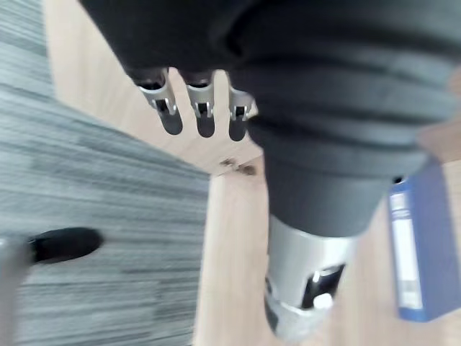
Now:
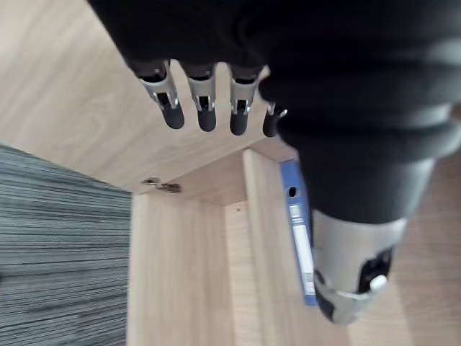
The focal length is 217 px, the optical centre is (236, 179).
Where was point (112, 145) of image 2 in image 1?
hidden
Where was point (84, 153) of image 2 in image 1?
hidden
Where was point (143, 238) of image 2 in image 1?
[217, 219]
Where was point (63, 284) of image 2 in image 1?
[152, 251]
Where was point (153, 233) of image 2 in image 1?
[227, 216]
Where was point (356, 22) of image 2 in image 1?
on the gripper
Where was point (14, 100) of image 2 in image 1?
[118, 83]
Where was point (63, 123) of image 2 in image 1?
hidden
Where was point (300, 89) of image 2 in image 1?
on the gripper
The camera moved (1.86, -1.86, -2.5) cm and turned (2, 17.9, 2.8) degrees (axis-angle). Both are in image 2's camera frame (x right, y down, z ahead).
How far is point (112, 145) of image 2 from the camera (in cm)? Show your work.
Same point in image 1: hidden, so can't triangulate
Estimated depth ≈ 38.0 cm
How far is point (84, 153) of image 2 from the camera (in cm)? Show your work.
Same point in image 1: hidden, so can't triangulate
Estimated depth ≈ 40.8 cm
